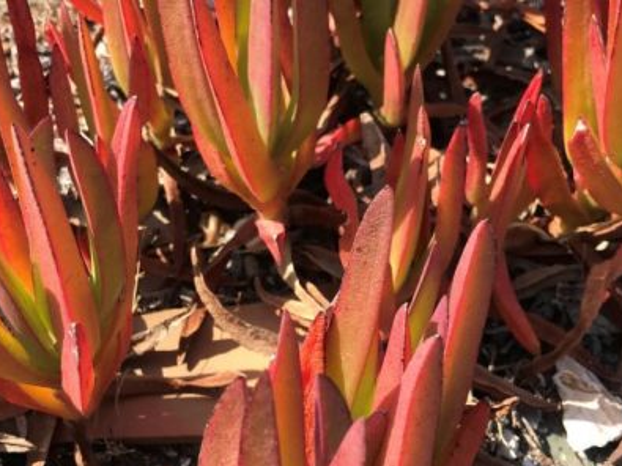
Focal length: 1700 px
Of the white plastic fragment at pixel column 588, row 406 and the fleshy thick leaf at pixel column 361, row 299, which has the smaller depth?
The fleshy thick leaf
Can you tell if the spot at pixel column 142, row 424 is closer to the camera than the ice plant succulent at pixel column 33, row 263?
No
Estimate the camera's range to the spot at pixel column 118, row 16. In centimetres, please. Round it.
69 centimetres
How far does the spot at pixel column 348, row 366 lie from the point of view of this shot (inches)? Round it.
21 inches
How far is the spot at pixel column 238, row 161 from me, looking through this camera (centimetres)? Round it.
64 centimetres
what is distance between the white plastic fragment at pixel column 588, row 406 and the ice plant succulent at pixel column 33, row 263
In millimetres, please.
254 millimetres
